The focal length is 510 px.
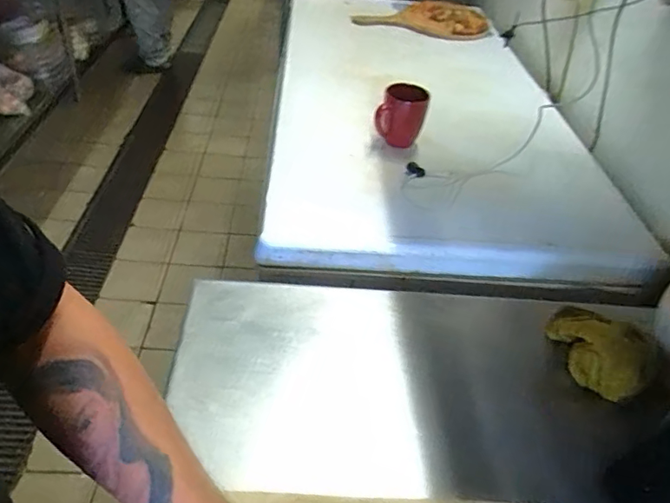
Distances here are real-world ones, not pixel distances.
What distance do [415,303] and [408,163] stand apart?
31.4 cm

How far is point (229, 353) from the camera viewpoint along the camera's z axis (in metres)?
0.60

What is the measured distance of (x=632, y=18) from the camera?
0.87 meters

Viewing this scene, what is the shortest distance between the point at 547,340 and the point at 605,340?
0.08 metres

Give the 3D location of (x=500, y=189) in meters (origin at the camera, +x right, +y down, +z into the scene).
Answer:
(0.296, -0.110, 0.912)

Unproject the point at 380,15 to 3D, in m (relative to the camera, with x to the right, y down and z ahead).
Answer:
(0.145, -0.752, 1.620)

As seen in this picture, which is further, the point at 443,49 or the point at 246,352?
the point at 443,49

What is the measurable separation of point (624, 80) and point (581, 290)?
18.42 inches

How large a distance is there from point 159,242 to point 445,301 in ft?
5.08

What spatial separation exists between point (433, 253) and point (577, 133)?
529 mm

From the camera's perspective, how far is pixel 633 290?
2.638ft

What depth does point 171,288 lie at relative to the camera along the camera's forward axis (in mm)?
1858

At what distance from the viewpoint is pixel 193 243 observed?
203.8 cm

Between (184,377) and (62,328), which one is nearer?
(62,328)

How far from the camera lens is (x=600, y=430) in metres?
0.59

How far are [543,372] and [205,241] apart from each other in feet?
5.43

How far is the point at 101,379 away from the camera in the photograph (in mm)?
362

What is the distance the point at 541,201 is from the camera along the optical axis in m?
0.93

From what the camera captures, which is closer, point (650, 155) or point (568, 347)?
point (568, 347)

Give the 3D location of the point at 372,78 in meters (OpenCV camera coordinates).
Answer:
(0.088, -0.405, 1.192)

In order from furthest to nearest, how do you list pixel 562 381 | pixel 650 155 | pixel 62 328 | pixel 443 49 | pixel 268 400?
pixel 443 49 → pixel 650 155 → pixel 562 381 → pixel 268 400 → pixel 62 328

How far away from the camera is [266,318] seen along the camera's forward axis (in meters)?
0.64

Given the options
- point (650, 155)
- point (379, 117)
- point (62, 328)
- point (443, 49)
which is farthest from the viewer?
point (443, 49)
